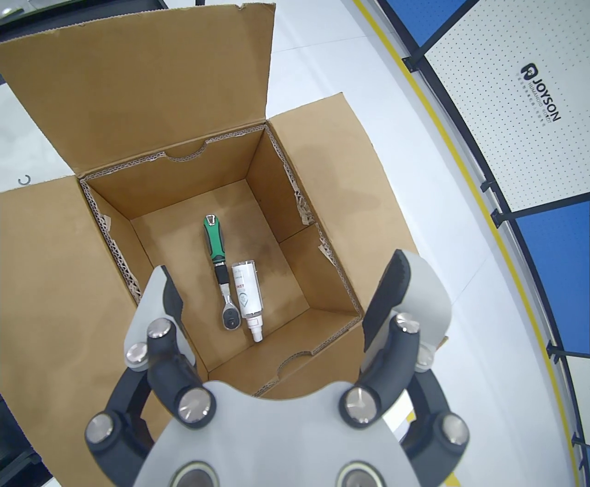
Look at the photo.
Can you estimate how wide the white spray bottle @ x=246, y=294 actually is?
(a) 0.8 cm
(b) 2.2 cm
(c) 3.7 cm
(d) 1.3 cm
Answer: (c) 3.7 cm
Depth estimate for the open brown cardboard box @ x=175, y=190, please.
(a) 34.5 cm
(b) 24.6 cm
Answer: (a) 34.5 cm
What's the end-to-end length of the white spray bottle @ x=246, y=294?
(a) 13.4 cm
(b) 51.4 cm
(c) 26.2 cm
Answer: (a) 13.4 cm
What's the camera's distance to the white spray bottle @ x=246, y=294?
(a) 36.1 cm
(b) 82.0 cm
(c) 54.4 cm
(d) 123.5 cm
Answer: (a) 36.1 cm
